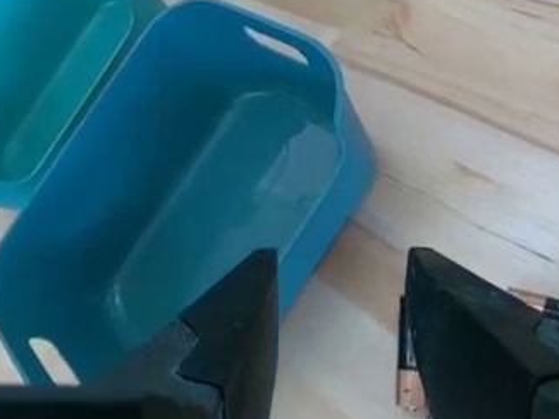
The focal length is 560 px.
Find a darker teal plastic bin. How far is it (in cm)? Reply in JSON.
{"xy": [212, 169], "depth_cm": 35.6}
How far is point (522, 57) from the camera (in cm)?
28.4
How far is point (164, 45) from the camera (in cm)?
31.8
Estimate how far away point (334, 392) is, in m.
0.269
